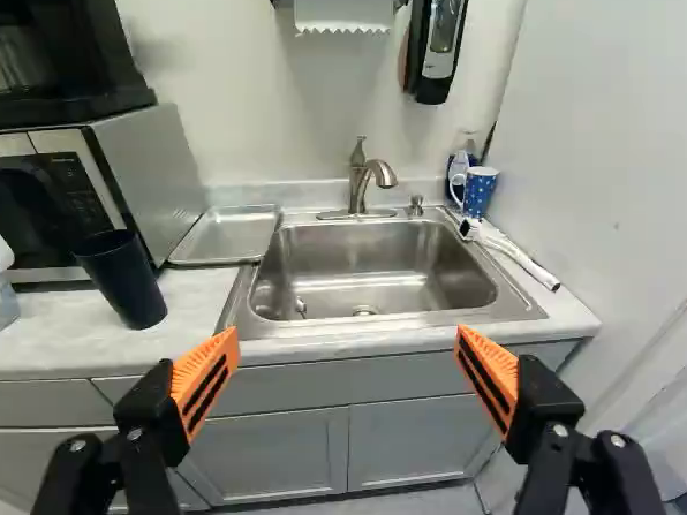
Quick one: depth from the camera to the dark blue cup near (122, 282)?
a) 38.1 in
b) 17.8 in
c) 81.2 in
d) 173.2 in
b
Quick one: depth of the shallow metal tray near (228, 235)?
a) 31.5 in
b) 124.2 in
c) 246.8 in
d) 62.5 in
a
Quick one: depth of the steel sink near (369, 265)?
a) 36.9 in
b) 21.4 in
a
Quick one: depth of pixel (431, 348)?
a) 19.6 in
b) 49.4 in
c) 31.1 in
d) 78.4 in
a
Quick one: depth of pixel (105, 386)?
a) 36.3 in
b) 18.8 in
b
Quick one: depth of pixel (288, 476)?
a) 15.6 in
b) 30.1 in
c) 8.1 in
b
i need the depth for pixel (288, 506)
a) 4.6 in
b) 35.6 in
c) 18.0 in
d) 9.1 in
b
